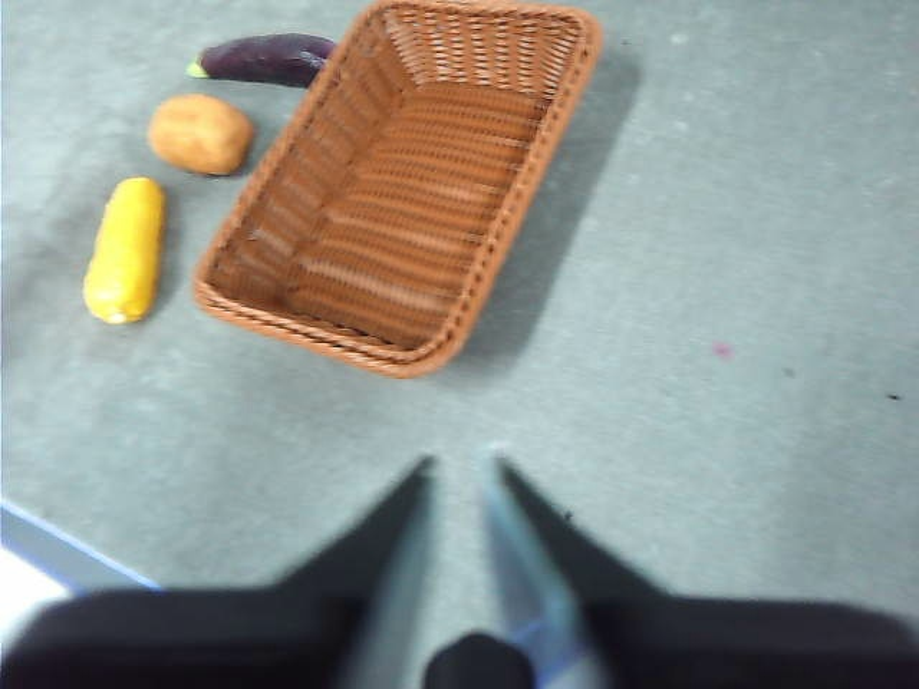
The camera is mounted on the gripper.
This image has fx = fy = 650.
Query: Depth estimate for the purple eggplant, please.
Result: about 21.6 inches
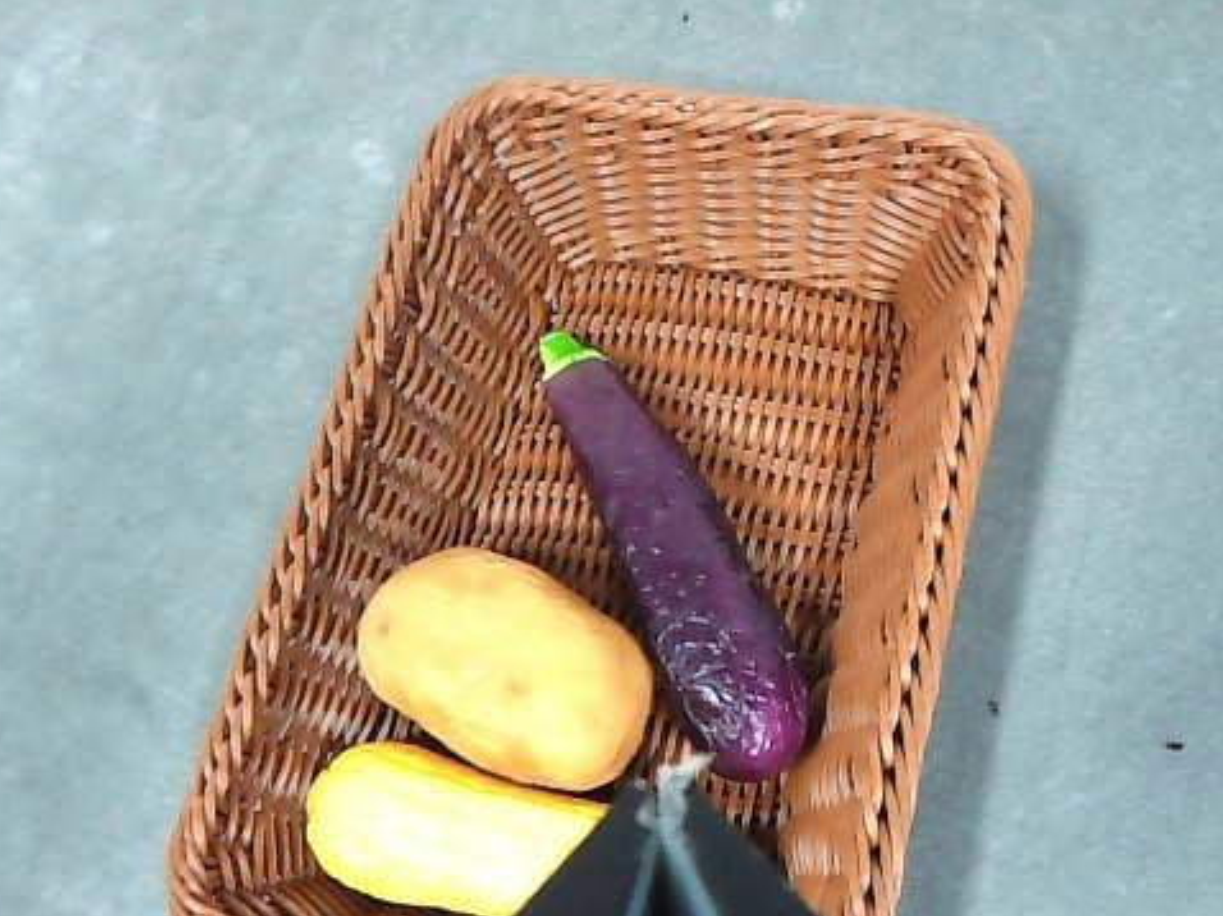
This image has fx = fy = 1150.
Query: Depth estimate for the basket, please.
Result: about 14.3 inches
